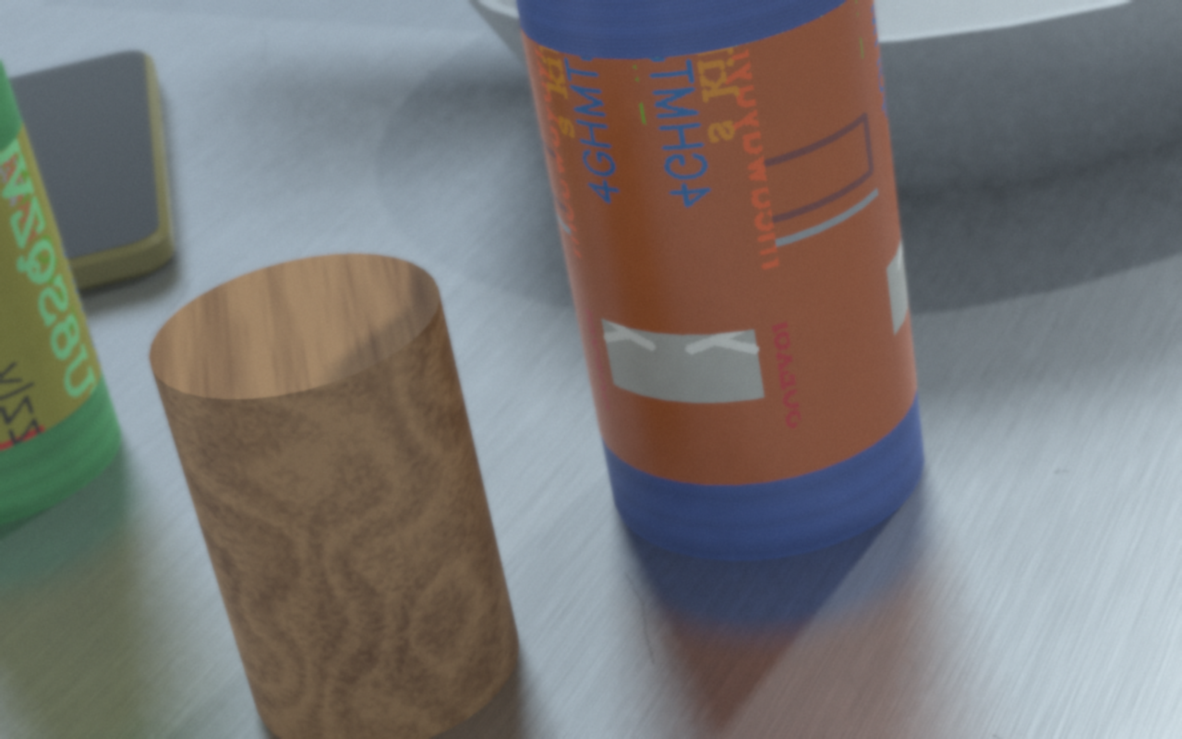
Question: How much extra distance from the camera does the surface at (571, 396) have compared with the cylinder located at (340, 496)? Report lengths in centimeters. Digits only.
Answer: 10.7

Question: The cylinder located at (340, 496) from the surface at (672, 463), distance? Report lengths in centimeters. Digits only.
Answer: 6.6

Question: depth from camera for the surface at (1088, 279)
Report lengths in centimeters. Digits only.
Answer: 42.1

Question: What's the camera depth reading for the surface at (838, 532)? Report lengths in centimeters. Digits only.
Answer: 35.7

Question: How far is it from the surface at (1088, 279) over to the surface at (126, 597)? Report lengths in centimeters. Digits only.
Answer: 19.1

